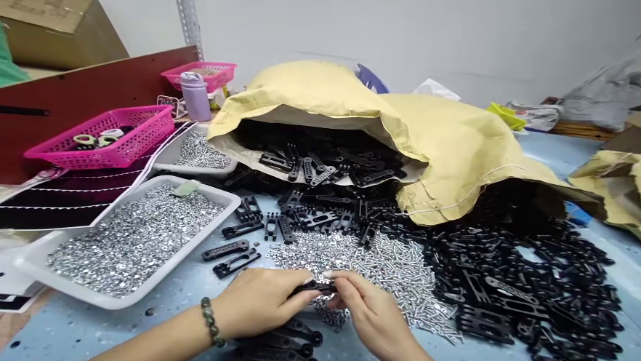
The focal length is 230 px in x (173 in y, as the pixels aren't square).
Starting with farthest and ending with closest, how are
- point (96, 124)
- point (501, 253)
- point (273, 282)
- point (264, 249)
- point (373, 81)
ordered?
point (373, 81) > point (96, 124) > point (501, 253) > point (264, 249) > point (273, 282)

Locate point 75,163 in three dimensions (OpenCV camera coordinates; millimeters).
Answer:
(-465, -43, 402)

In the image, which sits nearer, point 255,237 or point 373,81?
point 255,237

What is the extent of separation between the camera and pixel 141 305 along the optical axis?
0.276 metres

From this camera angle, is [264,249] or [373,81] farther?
[373,81]

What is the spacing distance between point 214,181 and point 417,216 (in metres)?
0.421

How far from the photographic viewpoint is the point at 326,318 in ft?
1.014

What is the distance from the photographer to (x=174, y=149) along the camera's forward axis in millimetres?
550

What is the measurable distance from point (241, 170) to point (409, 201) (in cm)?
36.6

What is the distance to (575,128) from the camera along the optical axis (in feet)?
5.605

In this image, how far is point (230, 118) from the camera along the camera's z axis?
42.0cm

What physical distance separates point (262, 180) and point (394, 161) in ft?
1.039

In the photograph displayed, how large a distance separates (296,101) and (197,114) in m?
0.444

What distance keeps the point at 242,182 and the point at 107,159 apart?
24.6 centimetres

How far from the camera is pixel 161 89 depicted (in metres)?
0.754

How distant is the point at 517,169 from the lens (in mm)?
396

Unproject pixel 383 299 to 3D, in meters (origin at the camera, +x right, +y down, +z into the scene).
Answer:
(0.067, 0.172, 0.248)

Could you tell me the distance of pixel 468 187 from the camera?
0.481 meters

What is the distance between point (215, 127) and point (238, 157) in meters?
0.078

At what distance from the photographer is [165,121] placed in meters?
0.525

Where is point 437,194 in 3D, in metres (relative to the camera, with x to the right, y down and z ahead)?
(0.237, 0.040, 0.487)

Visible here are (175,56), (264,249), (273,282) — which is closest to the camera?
(273,282)
